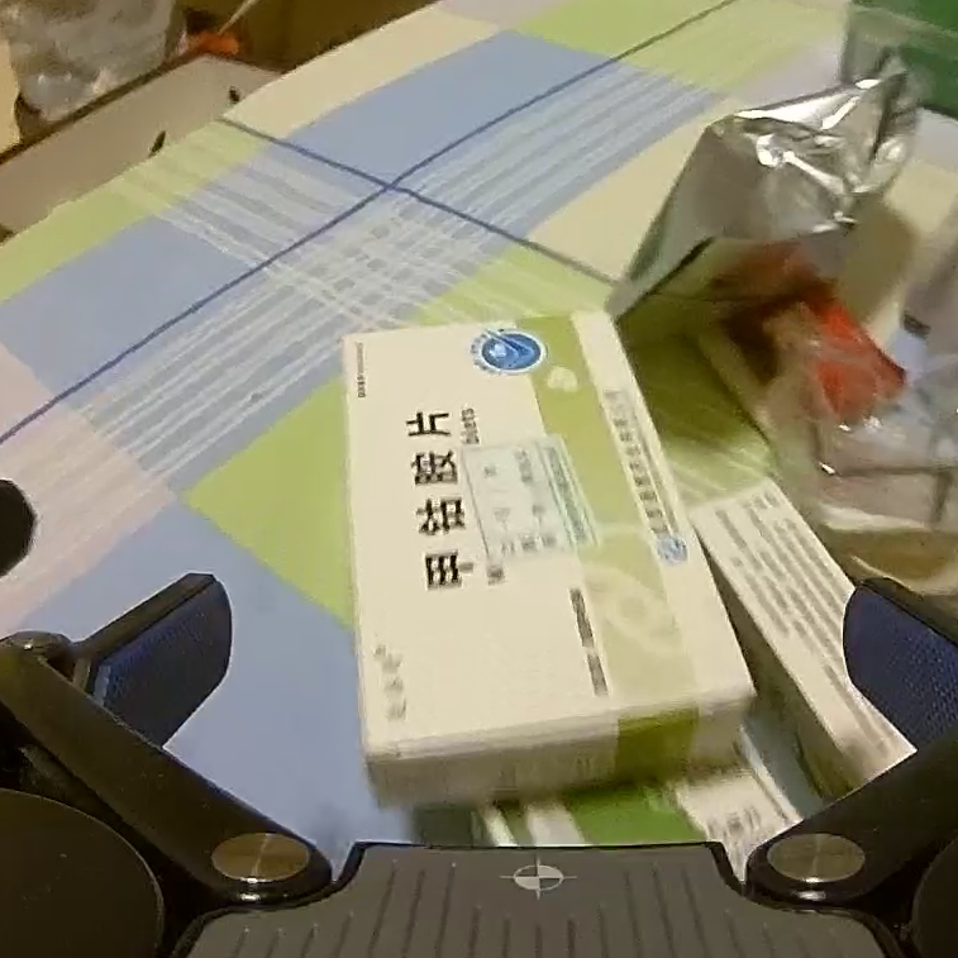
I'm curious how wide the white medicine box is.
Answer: 67 millimeters
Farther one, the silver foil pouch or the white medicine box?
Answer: The silver foil pouch
